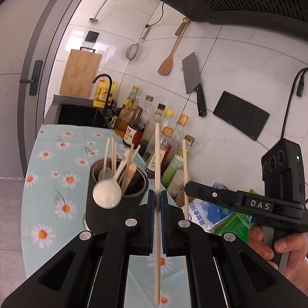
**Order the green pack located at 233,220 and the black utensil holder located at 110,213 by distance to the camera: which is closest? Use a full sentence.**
Checking the green pack located at 233,220 against the black utensil holder located at 110,213, the one with less depth is the black utensil holder.

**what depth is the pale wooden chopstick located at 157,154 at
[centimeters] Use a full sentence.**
In this image, the depth of the pale wooden chopstick located at 157,154 is roughly 14.1 cm.

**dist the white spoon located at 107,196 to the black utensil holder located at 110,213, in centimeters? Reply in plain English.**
Straight-line distance, the white spoon located at 107,196 to the black utensil holder located at 110,213: 5.1 cm.

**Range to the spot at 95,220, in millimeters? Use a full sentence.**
The spot at 95,220 lies at roughly 247 mm from the camera.

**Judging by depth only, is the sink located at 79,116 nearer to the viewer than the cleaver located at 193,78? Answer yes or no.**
No

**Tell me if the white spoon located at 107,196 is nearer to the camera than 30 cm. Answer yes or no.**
Yes

